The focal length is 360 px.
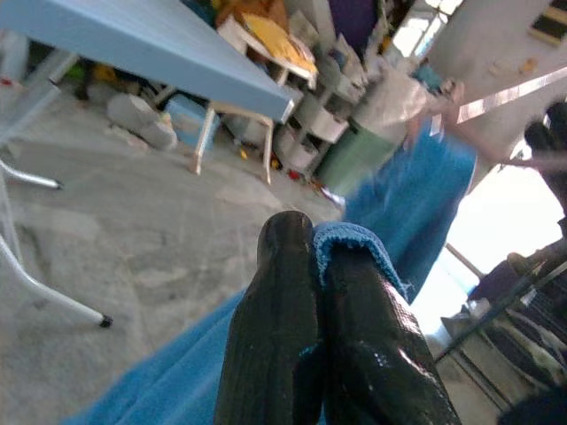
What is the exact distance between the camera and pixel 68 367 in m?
0.796

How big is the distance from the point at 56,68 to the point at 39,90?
46 millimetres

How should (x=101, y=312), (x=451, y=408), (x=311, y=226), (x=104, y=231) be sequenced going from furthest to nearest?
(x=104, y=231) > (x=101, y=312) > (x=311, y=226) > (x=451, y=408)

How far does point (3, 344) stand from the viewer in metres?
0.768

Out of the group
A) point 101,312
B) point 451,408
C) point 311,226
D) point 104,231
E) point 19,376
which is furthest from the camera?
point 104,231

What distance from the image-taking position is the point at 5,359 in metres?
0.750

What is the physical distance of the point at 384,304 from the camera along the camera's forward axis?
6.2 centimetres

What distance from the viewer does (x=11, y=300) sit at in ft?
2.747

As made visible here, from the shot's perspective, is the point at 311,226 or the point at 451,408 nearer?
the point at 451,408

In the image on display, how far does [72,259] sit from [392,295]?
1.130 meters

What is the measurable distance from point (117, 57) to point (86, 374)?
2.335 feet

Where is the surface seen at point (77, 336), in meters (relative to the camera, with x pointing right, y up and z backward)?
(-0.499, -0.296, -0.852)

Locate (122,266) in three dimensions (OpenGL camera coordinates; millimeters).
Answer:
(-496, -162, -1082)

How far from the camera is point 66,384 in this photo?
2.526 ft

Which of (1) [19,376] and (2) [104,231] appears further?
(2) [104,231]

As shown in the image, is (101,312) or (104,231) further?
(104,231)

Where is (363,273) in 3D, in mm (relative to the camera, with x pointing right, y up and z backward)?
(14, -11, -66)

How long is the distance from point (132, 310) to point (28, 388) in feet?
0.934

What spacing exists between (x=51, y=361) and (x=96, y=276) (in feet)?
0.855

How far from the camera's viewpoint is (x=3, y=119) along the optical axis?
594mm

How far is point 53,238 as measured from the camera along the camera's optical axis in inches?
40.23

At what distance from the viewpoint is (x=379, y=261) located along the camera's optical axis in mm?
71

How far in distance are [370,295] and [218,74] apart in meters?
0.513
